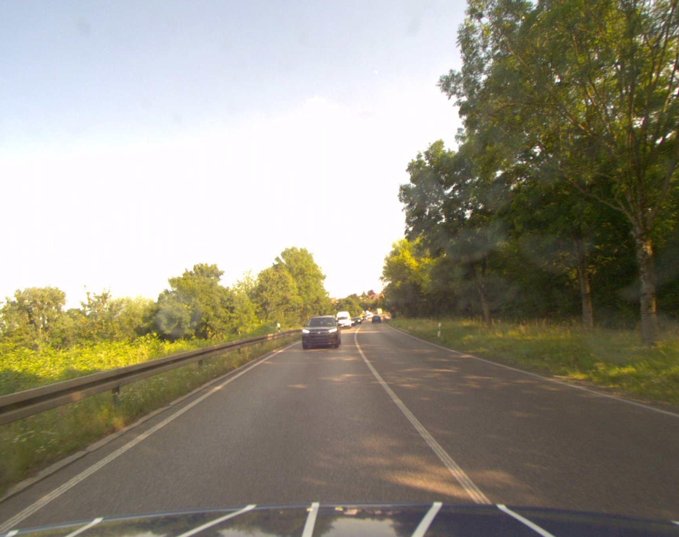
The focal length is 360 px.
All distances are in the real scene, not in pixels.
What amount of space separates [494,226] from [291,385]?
14526 mm

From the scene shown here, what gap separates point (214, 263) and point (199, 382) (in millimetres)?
33257

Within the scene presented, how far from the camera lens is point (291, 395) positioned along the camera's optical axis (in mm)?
7508

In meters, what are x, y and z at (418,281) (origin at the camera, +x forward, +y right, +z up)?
(57.46, 12.02, -2.16)

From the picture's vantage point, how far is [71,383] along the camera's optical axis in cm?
789

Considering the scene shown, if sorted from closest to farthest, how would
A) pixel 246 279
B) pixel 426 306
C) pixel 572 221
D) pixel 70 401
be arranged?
pixel 70 401, pixel 572 221, pixel 246 279, pixel 426 306

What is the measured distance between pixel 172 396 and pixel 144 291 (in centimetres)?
3617

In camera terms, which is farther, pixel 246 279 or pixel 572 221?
pixel 246 279

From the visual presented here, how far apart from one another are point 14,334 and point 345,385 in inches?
1008

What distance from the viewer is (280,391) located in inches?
310

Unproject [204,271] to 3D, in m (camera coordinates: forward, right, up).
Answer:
(35.81, -13.66, -0.38)

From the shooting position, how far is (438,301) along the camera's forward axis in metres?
58.6

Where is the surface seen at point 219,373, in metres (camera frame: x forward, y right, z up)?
(9.52, -3.36, -2.88)

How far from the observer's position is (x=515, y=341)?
15817 mm

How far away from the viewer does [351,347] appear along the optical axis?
18.8 m

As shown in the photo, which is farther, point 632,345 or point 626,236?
point 626,236

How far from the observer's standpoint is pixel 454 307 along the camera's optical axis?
52.3 metres

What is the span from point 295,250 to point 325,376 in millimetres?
57930

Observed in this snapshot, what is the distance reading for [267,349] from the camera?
55.2 feet

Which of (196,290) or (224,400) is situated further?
(196,290)

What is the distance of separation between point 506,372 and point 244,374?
7732mm

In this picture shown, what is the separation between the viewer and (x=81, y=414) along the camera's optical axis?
5.12 meters

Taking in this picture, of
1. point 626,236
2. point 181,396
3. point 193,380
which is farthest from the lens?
point 626,236
